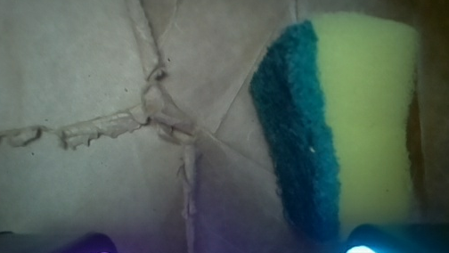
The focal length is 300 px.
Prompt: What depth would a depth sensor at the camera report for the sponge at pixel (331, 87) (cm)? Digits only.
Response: 6.2

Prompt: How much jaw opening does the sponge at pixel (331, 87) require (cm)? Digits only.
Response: 3.8

